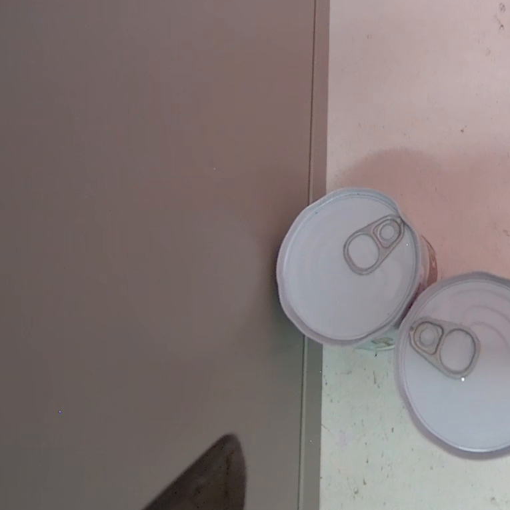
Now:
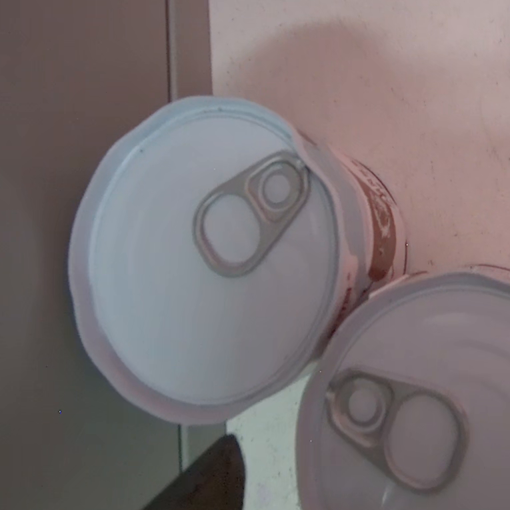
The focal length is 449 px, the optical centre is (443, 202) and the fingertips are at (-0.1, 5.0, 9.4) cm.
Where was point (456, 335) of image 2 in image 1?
[474, 302]
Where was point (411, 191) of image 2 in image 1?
[445, 247]
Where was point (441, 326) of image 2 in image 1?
[468, 297]
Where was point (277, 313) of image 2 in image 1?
[384, 293]
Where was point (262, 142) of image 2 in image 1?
[380, 209]
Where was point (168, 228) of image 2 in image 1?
[328, 250]
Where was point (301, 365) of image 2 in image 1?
[395, 321]
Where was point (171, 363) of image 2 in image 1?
[325, 318]
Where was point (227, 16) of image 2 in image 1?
[338, 143]
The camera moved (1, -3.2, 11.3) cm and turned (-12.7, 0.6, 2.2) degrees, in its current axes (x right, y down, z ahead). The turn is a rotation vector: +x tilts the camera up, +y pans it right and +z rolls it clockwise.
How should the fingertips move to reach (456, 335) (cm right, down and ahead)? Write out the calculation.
In image 1: (474, 302)
Lens distortion: small
With the camera's turn undone = (474, 302) rotated by (12.7, -0.6, -2.2) degrees = (470, 200)
Parallax in y = 200 − 335 = -135 px
Pixels from centre = 200 − 202 = -2 px
Depth = (focal length × move down − pixels from centre × move ahead) ÷ parallax = (449 × (-3.2) − (-2) × 11.3) ÷ (-135) = (-1436.8 − (-22.6)) ÷ (-135) = -1414.2 ÷ (-135) = 10.5 cm
Right of the camera ≈ 0.3 cm
Down from the camera ≈ 2.9 cm
Offset = (right, down, depth) − fingertips = (0.3, 2.9, 10.5) − (-0.1, 5.0, 9.4) = (0.4, -2.1, 1.1) cm
Would the fingertips close on that exact spot? no
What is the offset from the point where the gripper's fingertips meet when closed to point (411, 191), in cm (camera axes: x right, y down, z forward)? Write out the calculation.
In image 1: (445, 247)
Lens distortion: small, but non-square pixels can throw off triangulation
Depth ≈ 16.8 cm
Right of the camera = (x − centre x) × depth ÷ focal length = (411 − 443) × 16.8 ÷ 449 = -1.2 cm
Down from the camera = (y − centre y) × depth ÷ focal length = (191 − 202) × 16.8 ÷ 449 = -0.4 cm
Offset = (right, down, depth) − fingertips = (-1.2, -0.4, 16.8) − (-0.1, 5.0, 9.4) = (-1.1, -5.4, 7.4) cm
Would the fingertips close on that exact spot? no
